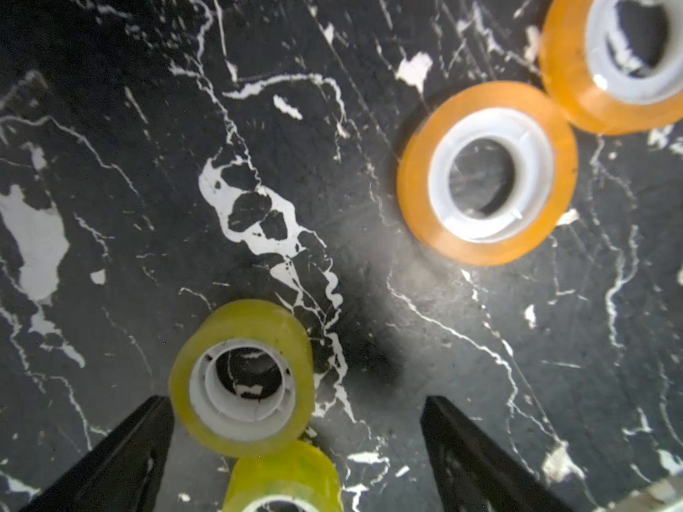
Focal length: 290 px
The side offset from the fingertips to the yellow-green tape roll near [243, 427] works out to 2 cm to the left.
